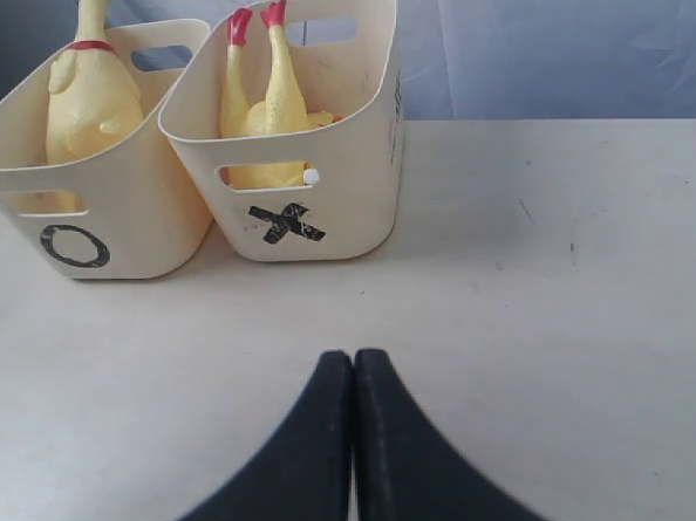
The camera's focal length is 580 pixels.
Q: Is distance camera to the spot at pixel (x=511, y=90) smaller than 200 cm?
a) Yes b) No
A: a
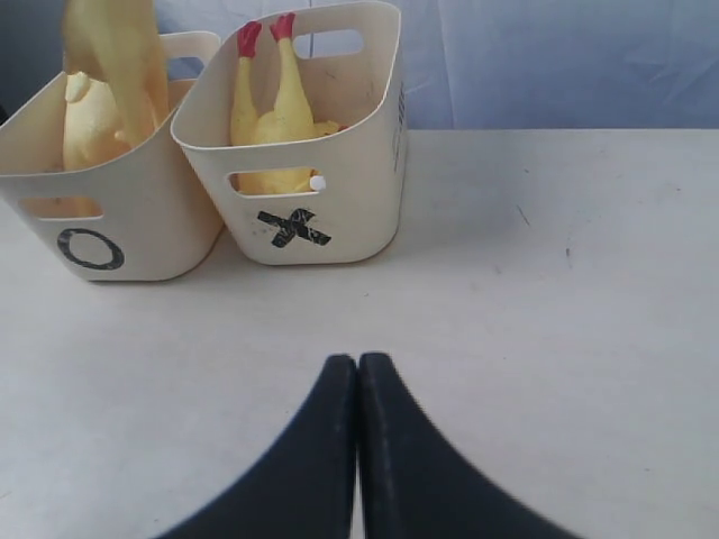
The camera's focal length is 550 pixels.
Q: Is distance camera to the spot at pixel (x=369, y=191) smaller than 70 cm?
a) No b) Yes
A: b
